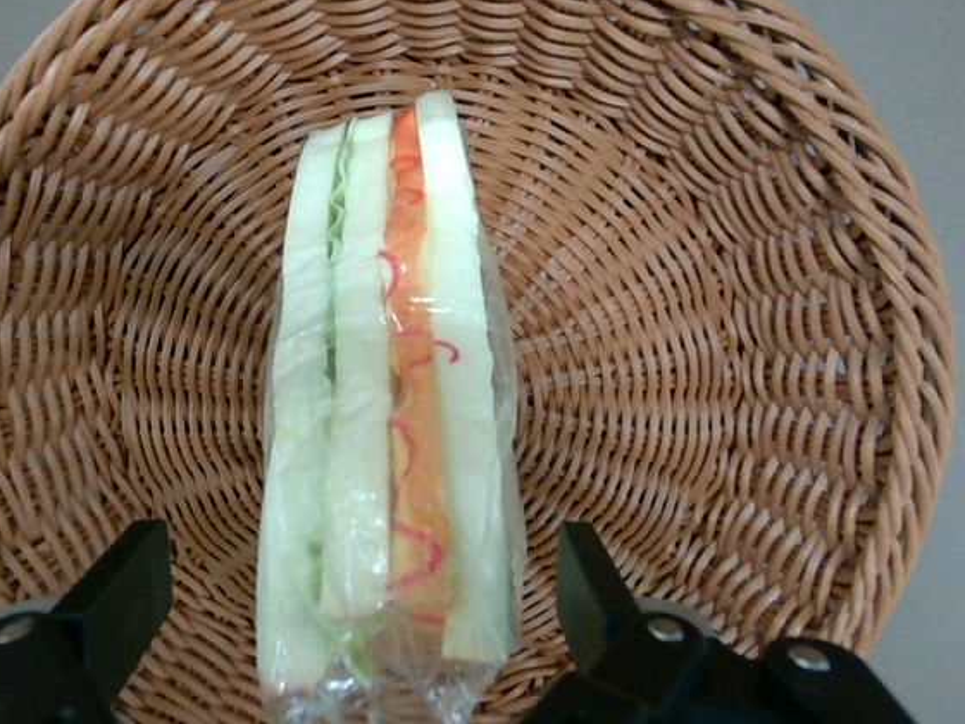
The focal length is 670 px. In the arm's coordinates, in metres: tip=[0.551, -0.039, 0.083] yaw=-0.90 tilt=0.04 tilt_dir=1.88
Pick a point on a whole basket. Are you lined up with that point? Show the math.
Whole basket: at (717, 257)
Where the gripper would land: (368, 533)
Error right in the image ≈ 0.109 m
Error up in the image ≈ 0.062 m
Image right, in the arm's axes = (cos(yaw), sin(yaw)) = (cos(-0.90), sin(-0.90)) = (0.622, -0.783)
Image up, in the arm's axes = (-sin(yaw), cos(yaw)) = (0.783, 0.622)
Move = error right × image right + error up × image up = 0.109 × (0.622, -0.783) + 0.062 × (0.783, 0.622) = (0.116, -0.047) m
New position = tip + move = (0.551, -0.039) + (0.116, -0.047) = (0.667, -0.086) m
Distance to move = √(0.116² + (-0.047)²) = 0.125 m
Lined up (within 0.02 m)? 0.125 ≥ 0.02, so no
